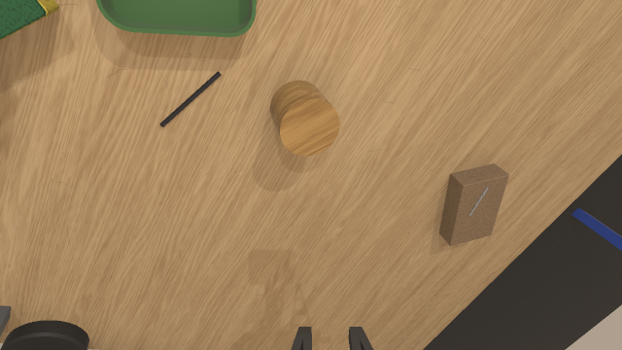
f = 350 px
How far away from the viewer does the cylinder at pixel (x=304, y=118) sit (m)? Answer: 0.308 meters
I want to know how far the cylinder at pixel (x=304, y=118) is from the box at pixel (x=466, y=199). (Unit: m) Answer: 0.273 meters
Which one is deeper in the image, the box at pixel (x=466, y=199) or the spot at pixel (x=370, y=318)? Answer: The spot at pixel (x=370, y=318)
Distance from camera: which is greater, the spot at pixel (x=420, y=272) or the spot at pixel (x=511, y=79)? Answer: The spot at pixel (x=420, y=272)
Which one's further back, the spot at pixel (x=249, y=346) or the spot at pixel (x=432, y=185)? Answer: The spot at pixel (x=249, y=346)
how far away is the spot at pixel (x=55, y=268) from the camera in this shot
(Unit: m) Answer: 0.387 meters
What's the z-distance of the spot at pixel (x=177, y=257) from the camera (m)? Answer: 0.424 meters
